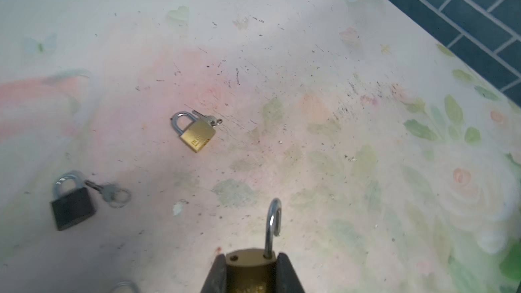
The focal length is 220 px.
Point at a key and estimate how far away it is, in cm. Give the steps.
Position in the image: (115, 195)
Edges: (84, 183), (127, 202)
Span in pixels = sqrt((127 - 84)**2 + (202 - 183)**2) = 47 px
True span ~ 5.1 cm
Distance from the camera = focal length * true span / span in pixels = 220 * 5.1 / 47 = 23.9 cm
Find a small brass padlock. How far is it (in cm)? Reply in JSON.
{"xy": [197, 135], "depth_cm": 27.6}
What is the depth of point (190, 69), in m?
0.33
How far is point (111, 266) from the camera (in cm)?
21.8
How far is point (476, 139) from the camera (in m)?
0.34
